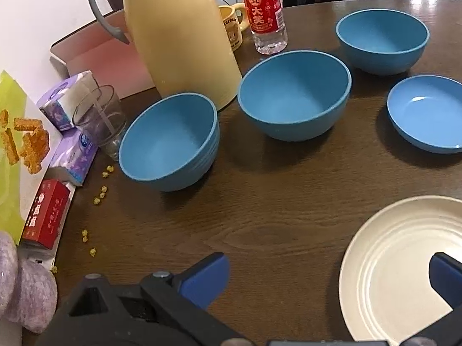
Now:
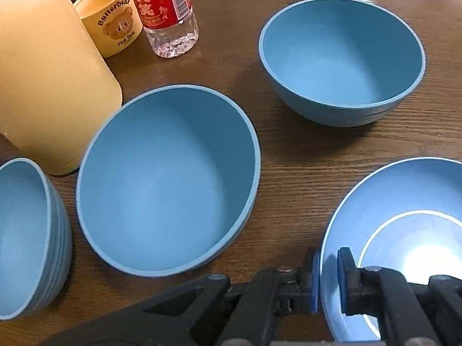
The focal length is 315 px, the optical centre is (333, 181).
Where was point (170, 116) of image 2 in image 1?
[289, 70]
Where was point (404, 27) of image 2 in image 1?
[415, 19]
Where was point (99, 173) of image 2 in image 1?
[248, 94]
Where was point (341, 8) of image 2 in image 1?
[377, 15]
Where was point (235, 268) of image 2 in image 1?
[335, 146]
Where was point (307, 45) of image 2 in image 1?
[361, 38]
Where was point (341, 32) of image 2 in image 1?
[379, 30]
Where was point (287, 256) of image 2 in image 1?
[366, 138]
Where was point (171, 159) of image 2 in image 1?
[288, 96]
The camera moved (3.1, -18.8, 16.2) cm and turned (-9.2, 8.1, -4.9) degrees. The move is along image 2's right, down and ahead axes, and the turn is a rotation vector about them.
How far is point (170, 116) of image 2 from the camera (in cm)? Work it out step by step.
Match in image 1: (289, 70)
Lens distortion: too large to triangulate
Estimated depth ≈ 24.3 cm
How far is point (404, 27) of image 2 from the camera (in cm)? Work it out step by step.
Match in image 1: (415, 19)
Lens distortion: too large to triangulate
Estimated depth ≈ 28.1 cm
